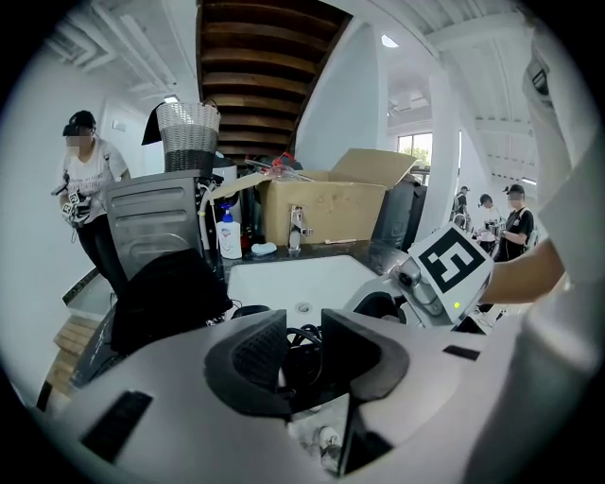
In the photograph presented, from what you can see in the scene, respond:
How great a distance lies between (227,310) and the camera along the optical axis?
0.246m

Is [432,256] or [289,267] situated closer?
[432,256]

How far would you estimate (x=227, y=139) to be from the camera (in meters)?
1.651

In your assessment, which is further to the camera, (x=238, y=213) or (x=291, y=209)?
(x=238, y=213)

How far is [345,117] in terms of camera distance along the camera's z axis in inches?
38.88

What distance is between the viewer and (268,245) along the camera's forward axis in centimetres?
50.2

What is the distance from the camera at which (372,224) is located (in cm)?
69.1

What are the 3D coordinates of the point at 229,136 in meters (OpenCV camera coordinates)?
(-1.061, -1.506, 1.640)

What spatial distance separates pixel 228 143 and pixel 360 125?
196.0 cm

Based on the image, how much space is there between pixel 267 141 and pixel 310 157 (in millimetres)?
758

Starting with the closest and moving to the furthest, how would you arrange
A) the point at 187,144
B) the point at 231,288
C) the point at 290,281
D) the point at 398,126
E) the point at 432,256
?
the point at 432,256 < the point at 231,288 < the point at 290,281 < the point at 187,144 < the point at 398,126

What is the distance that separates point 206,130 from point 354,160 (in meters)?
0.953

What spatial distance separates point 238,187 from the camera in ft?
1.467

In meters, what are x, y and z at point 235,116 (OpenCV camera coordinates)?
(-0.872, -1.616, 1.392)

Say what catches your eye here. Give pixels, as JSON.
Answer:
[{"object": "cord", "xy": [304, 348]}]

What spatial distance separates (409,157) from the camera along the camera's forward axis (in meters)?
0.594

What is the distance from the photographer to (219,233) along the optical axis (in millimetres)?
402

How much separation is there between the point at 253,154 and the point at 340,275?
2378mm
